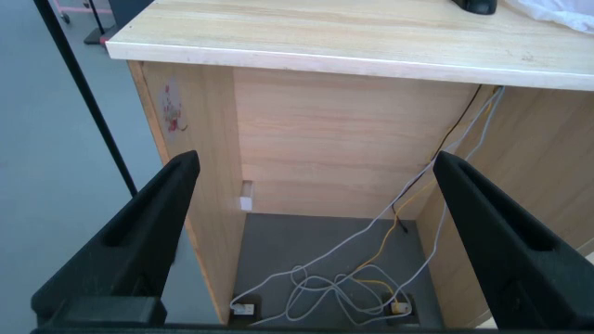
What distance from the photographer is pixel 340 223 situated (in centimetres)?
128.7

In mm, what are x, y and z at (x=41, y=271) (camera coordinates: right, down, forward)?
(-932, 353, 1133)

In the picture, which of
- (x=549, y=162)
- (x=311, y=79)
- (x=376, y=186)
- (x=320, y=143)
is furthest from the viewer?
(x=376, y=186)

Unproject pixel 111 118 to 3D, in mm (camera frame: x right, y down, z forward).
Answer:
(-1066, -336, 1785)

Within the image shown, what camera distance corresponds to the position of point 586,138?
2.016 feet

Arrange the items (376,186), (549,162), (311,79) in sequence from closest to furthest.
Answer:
(549,162), (311,79), (376,186)

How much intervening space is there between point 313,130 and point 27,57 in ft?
7.138

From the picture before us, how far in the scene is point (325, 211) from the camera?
4.285 ft

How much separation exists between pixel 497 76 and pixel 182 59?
35.5 centimetres

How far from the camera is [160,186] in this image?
110mm

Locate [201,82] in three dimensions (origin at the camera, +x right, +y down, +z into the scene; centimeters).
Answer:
(-17.5, -17.8, 58.1)

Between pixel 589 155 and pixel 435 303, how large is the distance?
0.728 metres

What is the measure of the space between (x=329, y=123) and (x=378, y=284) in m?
0.630

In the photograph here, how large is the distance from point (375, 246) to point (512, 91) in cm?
71.6

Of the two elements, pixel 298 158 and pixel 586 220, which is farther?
pixel 298 158

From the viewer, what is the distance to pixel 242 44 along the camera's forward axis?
0.342 meters

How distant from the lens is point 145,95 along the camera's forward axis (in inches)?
15.46

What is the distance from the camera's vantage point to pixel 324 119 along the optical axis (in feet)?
3.158

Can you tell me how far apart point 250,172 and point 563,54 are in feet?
3.036

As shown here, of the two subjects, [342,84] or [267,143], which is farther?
[267,143]

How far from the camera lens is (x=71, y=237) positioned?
4.013 feet

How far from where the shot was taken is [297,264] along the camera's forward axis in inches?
46.16
